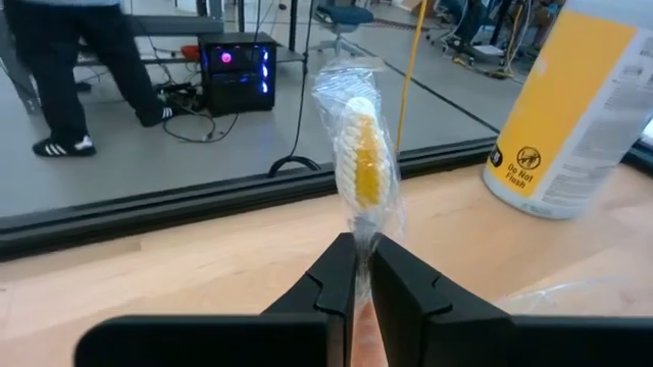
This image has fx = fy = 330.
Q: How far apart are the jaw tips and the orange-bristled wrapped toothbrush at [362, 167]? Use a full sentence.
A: The Euclidean distance from the gripper fingertips to the orange-bristled wrapped toothbrush at [362, 167] is 28 mm.
